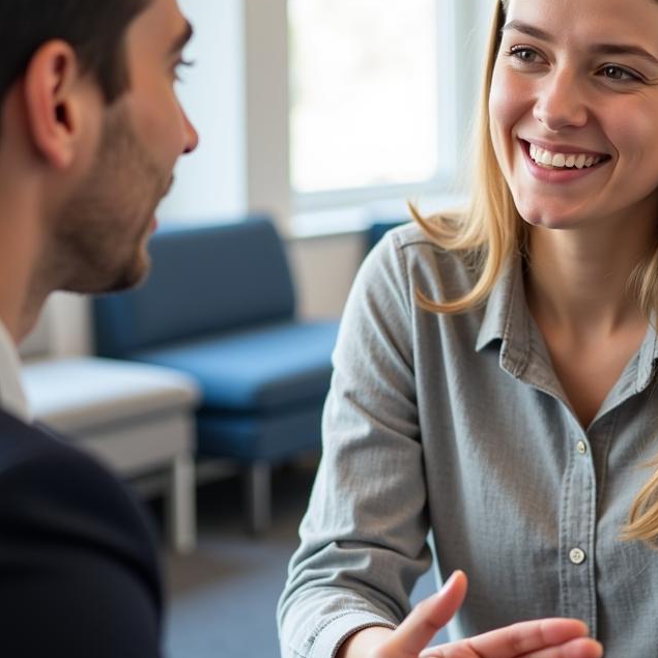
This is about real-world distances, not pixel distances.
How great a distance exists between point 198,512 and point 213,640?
1.23 metres

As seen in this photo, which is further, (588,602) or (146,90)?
(588,602)

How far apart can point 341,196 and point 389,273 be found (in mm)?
4850

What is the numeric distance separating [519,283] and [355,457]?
28 cm

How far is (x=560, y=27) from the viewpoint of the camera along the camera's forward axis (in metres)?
1.56

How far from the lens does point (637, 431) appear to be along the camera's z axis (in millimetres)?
1594

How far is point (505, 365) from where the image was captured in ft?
5.42

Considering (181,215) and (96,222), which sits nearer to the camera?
(96,222)

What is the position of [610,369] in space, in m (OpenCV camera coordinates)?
(0.31, 0.05, 1.65)

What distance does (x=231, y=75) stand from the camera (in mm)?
5500

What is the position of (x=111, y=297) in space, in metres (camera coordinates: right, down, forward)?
(-0.67, -0.10, 4.63)

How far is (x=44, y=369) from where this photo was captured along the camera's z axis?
4506 mm

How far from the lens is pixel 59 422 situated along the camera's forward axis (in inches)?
158

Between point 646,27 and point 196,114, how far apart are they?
419 centimetres

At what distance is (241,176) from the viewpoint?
218 inches

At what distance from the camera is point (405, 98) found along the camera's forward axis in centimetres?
698

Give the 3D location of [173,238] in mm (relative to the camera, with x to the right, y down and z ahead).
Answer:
(-513, -298, 4940)

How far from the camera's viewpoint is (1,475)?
74 centimetres

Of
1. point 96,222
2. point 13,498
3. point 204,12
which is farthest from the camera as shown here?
point 204,12

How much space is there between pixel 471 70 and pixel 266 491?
3128 mm

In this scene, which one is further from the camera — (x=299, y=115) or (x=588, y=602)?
(x=299, y=115)

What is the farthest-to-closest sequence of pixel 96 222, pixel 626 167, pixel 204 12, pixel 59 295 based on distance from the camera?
pixel 204 12 > pixel 59 295 > pixel 626 167 > pixel 96 222

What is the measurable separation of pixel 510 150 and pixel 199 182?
4089mm
